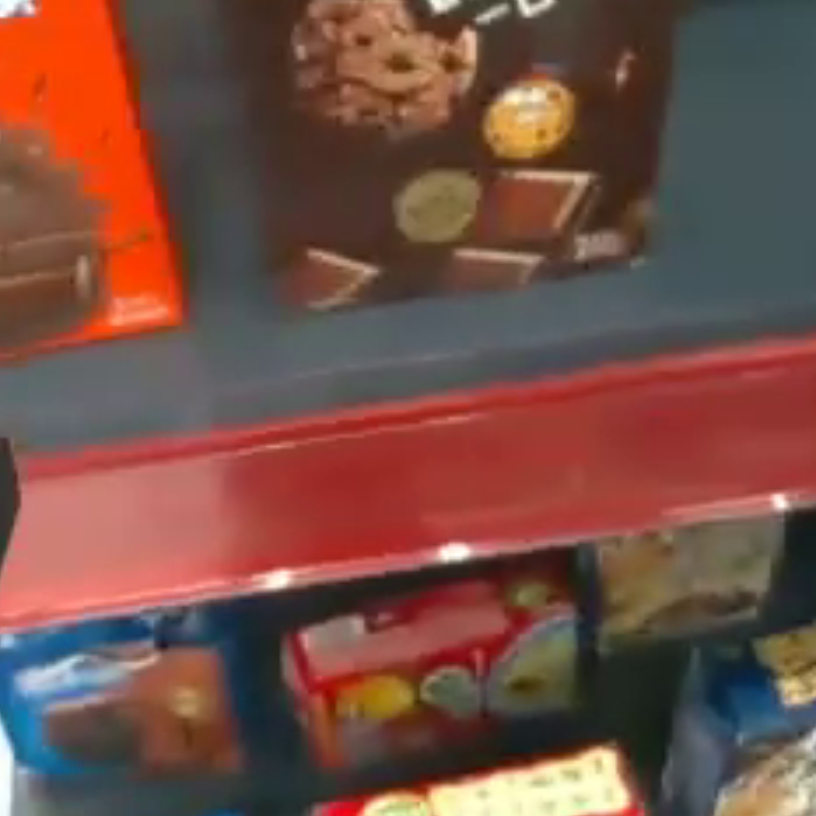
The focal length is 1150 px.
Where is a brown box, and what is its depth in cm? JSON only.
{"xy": [453, 29], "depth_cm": 21.1}
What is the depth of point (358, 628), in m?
0.597
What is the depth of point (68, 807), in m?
0.644
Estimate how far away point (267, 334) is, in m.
0.259
